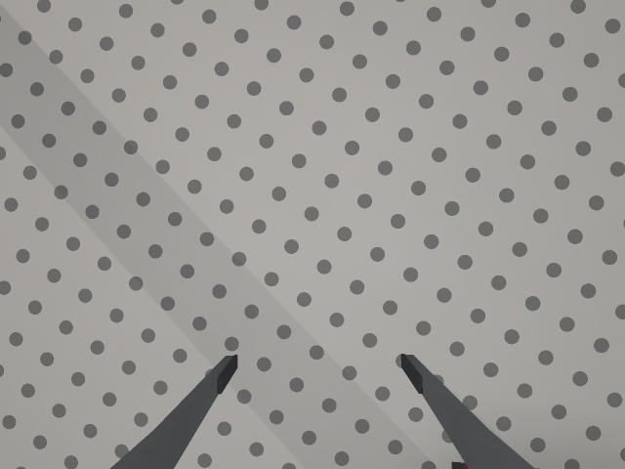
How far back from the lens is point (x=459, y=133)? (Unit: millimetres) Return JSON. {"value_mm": 164}
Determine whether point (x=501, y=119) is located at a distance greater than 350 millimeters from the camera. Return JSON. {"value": false}
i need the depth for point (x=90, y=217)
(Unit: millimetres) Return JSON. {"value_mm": 170}
